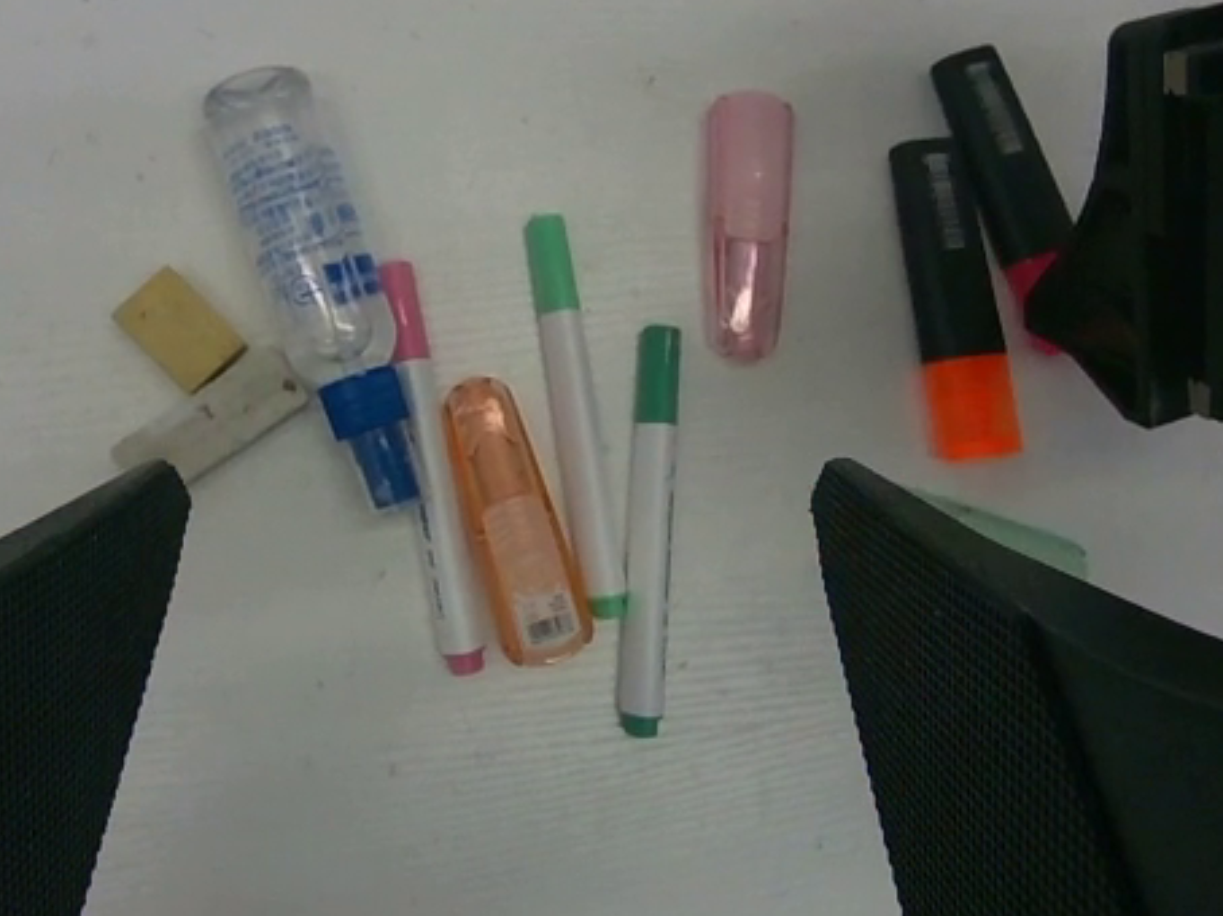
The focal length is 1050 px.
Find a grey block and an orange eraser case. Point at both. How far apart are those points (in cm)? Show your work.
Grey block: pixel (214, 427), depth ≈ 29.6 cm
Orange eraser case: pixel (518, 518), depth ≈ 30.4 cm
Difference across the image ≈ 9.0 cm
Depth difference = 30.4 - 29.6 = 0.8 cm
Total distance = √(difference across the image² + depth difference²) = √(9.0² + 0.8²) = 9.0 cm
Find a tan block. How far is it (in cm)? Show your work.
Pixel: (179, 330)
Edge pixels: (137, 288), (223, 373)
Apparent size = √((223 - 137)² + (373 - 288)²) = 121 px
Actual size ≈ 3.4 cm
Depth = focal length × actual size / apparent size = 1050 × 3.4 / 121 = 29.5 cm
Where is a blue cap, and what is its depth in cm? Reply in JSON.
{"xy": [370, 424], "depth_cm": 29.1}
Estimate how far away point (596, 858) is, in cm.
30.7
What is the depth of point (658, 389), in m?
0.320
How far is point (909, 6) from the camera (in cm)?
35.8
